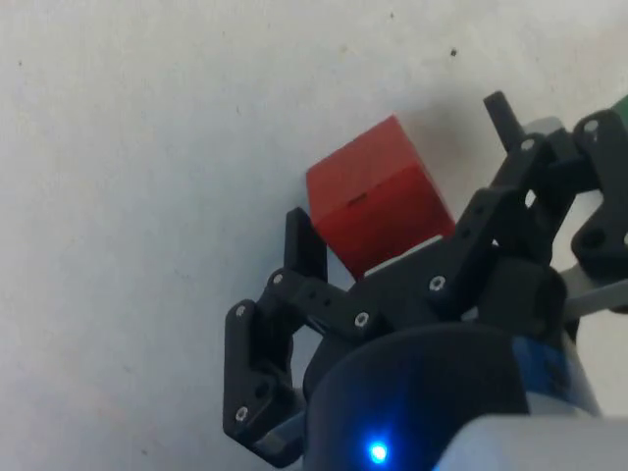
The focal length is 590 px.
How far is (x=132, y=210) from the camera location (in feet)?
0.93

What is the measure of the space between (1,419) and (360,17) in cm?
30.0

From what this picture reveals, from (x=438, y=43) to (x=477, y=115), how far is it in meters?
0.04

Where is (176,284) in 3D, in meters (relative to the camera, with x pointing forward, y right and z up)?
(0.308, -0.072, -0.020)

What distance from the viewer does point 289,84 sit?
0.838ft

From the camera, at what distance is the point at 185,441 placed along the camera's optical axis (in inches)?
14.68

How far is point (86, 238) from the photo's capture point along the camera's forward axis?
0.950 feet

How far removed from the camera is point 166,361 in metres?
0.34

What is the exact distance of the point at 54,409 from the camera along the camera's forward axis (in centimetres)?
35.0

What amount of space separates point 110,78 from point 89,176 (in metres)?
0.05

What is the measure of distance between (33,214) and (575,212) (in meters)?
0.26

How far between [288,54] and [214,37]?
31 mm

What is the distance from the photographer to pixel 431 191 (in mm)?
229

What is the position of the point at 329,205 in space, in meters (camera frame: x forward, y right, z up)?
(0.238, 0.005, 0.016)

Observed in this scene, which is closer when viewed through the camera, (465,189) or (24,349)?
(465,189)

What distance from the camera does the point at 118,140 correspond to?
26.4cm

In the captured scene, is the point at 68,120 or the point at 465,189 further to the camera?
the point at 465,189

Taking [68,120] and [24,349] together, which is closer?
[68,120]

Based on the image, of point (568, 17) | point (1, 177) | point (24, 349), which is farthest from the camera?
point (24, 349)

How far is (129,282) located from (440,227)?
0.16m

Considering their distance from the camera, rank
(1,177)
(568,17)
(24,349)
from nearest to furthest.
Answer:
(568,17) → (1,177) → (24,349)

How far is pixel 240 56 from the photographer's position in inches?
9.75

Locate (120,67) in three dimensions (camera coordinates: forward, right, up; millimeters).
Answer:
(247, -80, 73)
